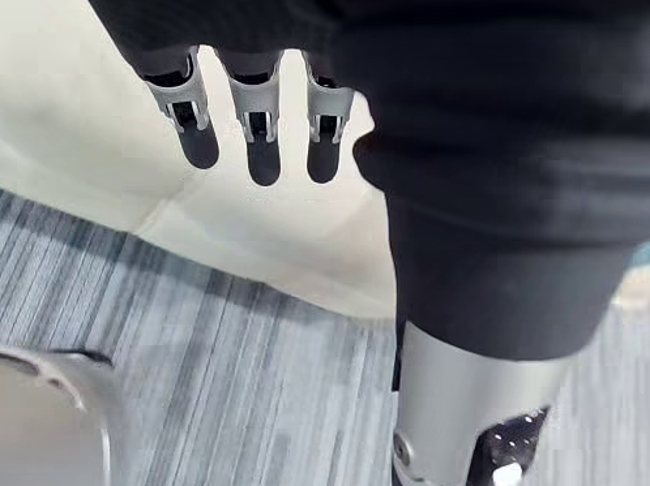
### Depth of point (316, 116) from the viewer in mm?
Relative to the camera, point (316, 116) sits at a depth of 149 mm.

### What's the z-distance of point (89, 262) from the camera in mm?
Point (89, 262) is at a depth of 631 mm.

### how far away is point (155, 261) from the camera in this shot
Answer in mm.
From the lens, point (155, 261) is about 689 mm away.

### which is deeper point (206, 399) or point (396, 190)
Of point (206, 399) and point (396, 190), the one sitting further away is point (206, 399).

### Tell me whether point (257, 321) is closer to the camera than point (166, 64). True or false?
false

